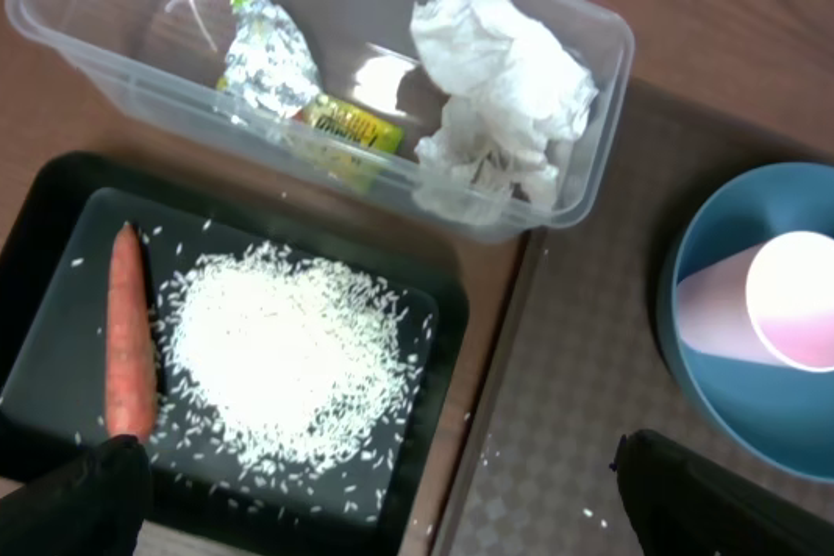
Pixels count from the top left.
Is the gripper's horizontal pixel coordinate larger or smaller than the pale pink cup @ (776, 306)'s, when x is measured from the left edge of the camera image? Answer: smaller
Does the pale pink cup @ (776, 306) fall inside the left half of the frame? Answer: no
